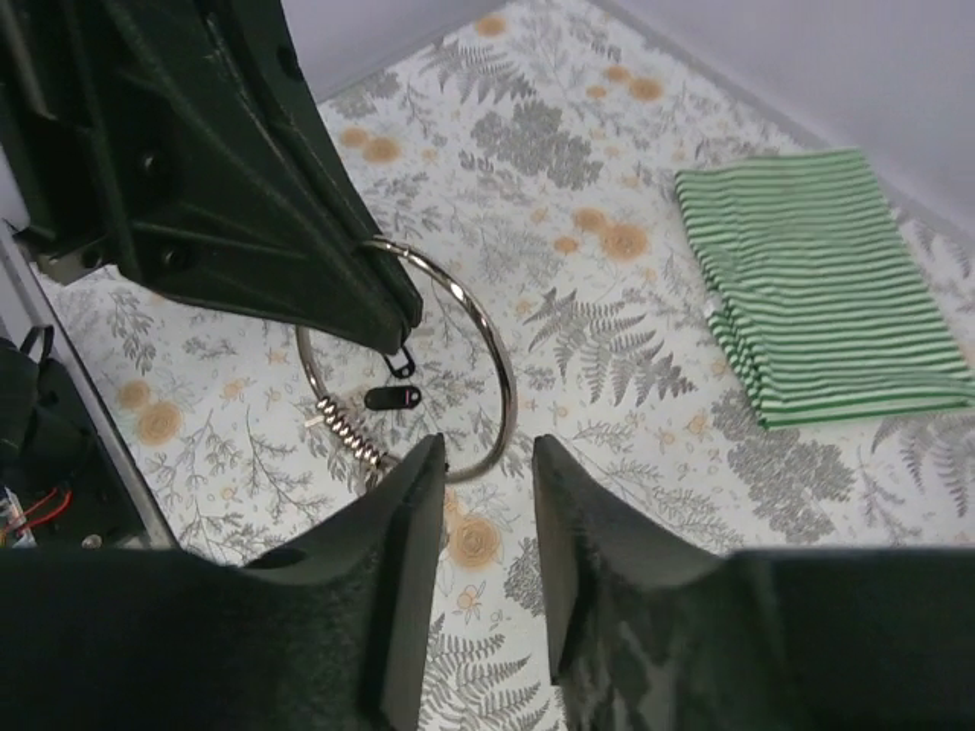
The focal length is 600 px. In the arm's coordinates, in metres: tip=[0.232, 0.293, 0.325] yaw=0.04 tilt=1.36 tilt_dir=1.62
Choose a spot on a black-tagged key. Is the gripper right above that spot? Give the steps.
Black-tagged key: at (390, 396)
Spot straight below the gripper: (521, 604)
Error right in the picture ≈ -0.107 m
Error up in the picture ≈ 0.165 m
Picture right, in the arm's axes = (cos(yaw), sin(yaw)) = (cos(0.04), sin(0.04)) = (0.999, 0.040)
Picture up, in the arm's axes = (-sin(yaw), cos(yaw)) = (-0.040, 0.999)
Move = error right · picture right + error up · picture up = -0.107 · (0.999, 0.040) + 0.165 · (-0.040, 0.999) = (-0.113, 0.161) m
Target = tip + move = (0.232, 0.293) + (-0.113, 0.161) = (0.119, 0.454) m
Distance to move = √((-0.113)² + 0.161²) = 0.197 m
Lined up (within 0.02 m)? 0.197 ≥ 0.02, so no
